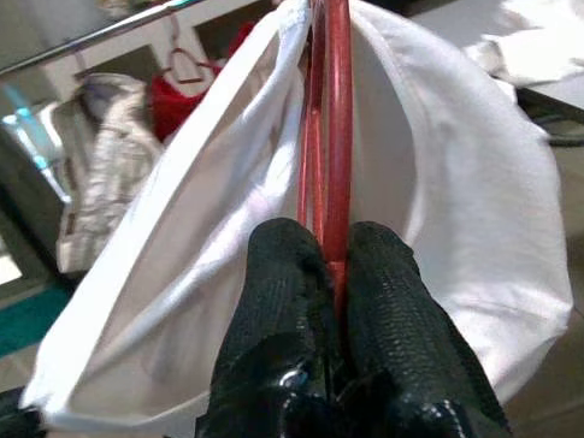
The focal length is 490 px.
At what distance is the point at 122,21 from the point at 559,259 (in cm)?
74.5

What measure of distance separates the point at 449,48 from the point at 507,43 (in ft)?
1.341

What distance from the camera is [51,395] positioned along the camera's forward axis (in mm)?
173

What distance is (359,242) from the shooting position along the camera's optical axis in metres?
0.085

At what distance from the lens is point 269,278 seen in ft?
0.234

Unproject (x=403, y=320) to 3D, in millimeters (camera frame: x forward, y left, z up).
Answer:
(66, -15, -14)

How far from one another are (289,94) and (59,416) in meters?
0.138

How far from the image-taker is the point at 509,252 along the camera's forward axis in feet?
0.593

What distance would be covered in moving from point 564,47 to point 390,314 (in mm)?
525

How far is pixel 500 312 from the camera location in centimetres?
18.2

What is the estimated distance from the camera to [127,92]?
787mm

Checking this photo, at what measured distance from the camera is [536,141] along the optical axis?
17.2 centimetres

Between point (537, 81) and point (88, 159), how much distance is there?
0.731 meters

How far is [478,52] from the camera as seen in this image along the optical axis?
0.571 meters

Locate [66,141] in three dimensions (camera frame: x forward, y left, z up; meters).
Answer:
(0.840, 0.400, 0.138)

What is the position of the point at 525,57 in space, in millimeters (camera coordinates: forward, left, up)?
(486, -239, 166)

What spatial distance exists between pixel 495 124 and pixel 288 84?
75 millimetres

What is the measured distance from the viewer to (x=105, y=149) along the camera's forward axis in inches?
28.14
